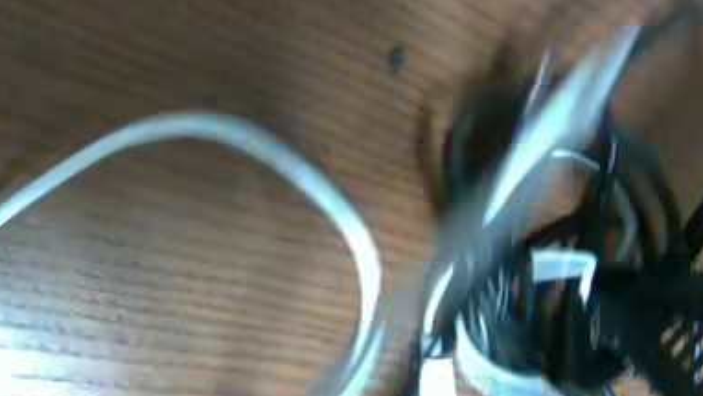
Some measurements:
Prompt: The point at (x=304, y=32) is how far from the camera in millimetres? Just the number.
Response: 139

Prompt: Check if the point at (x=247, y=37) is closer to camera than the point at (x=313, y=280).
Response: yes

Prompt: Tell me how much more distant the point at (x=276, y=115) is than the point at (x=4, y=231). [millimetres] Just the number.
Response: 27

Prompt: distance camera the point at (x=234, y=371)
[millimetres] Just the number.
Response: 152

Prompt: Between the point at (x=378, y=269) and the point at (x=304, y=32), how far is it in millimetres? Just the number.
Response: 69

Prompt: The point at (x=234, y=371) to the point at (x=313, y=280), how far in millimetres? Just the number.
Response: 31

Prompt: What's the z-distance of the point at (x=378, y=269) from the camera in millimetres? Just the number.
Response: 171

